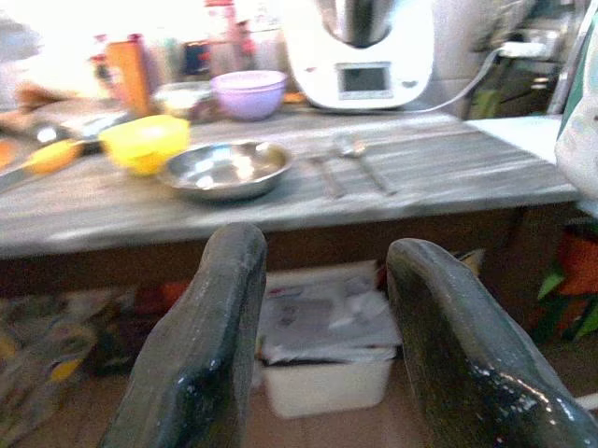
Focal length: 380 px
Input: Between pixel (16, 359) and the steel bowl located at (221, 168), which is at greater depth?
Output: Pixel (16, 359).
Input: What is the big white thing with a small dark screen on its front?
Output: It is a kitchen appliance that looks like a food processor, with a metal jug on top.
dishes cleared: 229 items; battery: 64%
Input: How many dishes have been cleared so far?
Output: 229 items have been cleared so far.
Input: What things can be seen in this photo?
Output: There are a yellow bowl, a shiny metal dish, a purple bowl, some metal cutlery, a white kitchen appliance with a screen, and a white bin under the counter.
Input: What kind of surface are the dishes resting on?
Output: A grey streaked kitchen countertop.
Input: Is the yellow bowl located at (145, 143) more distant from the camera than 18 cm?
Output: Yes.
